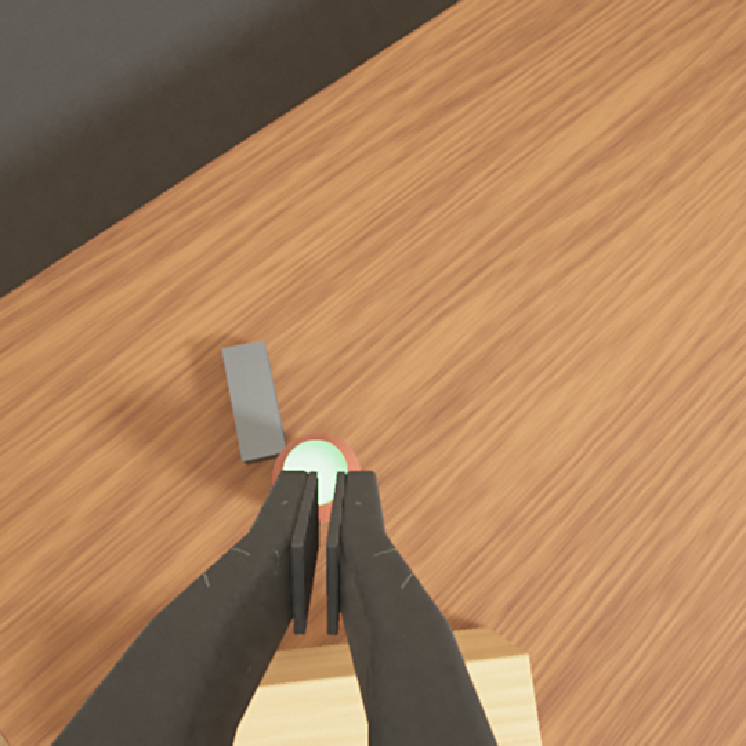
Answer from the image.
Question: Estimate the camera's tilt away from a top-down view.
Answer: 17°.

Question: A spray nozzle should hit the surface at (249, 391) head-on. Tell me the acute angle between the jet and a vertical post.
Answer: 0°.

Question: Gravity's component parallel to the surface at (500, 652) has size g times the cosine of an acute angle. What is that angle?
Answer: 2°.

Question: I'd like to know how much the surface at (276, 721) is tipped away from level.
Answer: 0°.

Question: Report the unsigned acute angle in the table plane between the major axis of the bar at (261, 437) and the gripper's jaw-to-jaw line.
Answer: 75°.

